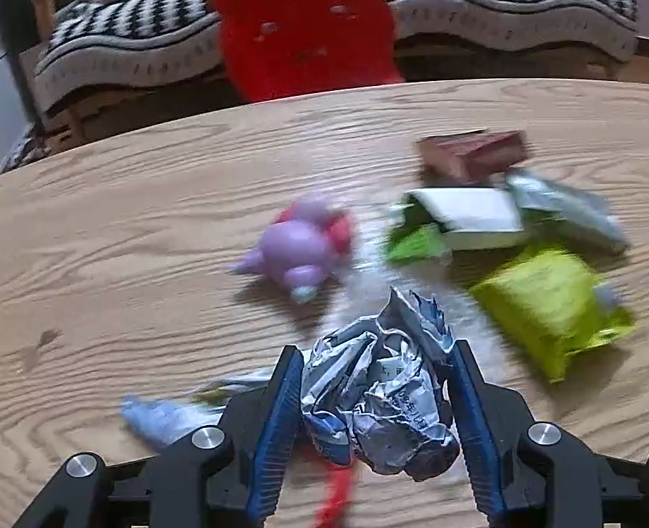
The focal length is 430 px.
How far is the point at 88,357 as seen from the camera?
257mm

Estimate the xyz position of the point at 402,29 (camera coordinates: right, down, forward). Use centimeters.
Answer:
(16.7, -53.3, 87.0)

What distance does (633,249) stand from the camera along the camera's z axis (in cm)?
26.8

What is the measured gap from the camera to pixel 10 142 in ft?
4.144

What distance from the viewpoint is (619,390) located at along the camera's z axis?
201 millimetres

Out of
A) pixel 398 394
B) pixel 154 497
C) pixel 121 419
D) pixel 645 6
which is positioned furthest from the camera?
pixel 645 6

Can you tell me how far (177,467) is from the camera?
69mm

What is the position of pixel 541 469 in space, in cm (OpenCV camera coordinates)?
(3.8, 3.8, 6.6)

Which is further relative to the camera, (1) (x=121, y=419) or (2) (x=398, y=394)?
(1) (x=121, y=419)

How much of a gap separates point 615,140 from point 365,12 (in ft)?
1.708

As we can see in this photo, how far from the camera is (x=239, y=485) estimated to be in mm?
69

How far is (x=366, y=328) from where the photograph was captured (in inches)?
4.96

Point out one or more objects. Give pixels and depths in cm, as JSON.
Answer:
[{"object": "crumpled silver-blue foil wrapper", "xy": [380, 404], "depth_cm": 10.7}, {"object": "oval wood-grain counter", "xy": [88, 249], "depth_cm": 32.8}]

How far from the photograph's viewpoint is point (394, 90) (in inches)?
17.74

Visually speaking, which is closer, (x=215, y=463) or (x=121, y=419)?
(x=215, y=463)

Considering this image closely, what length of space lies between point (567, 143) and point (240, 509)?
42.1 centimetres

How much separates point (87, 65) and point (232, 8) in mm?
505

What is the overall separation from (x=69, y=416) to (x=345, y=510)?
17.7cm
